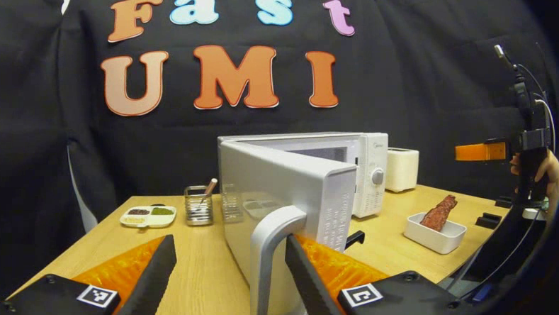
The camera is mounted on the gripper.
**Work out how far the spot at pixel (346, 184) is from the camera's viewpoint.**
Approximately 157 millimeters.

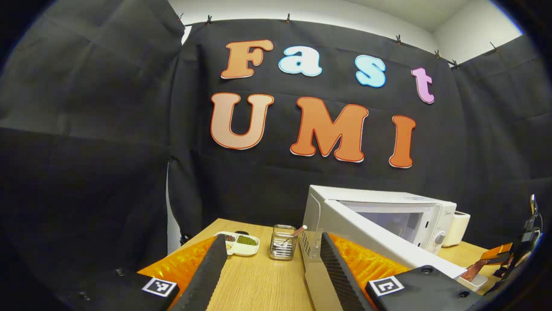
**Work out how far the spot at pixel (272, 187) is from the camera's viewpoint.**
Approximately 913 millimeters.

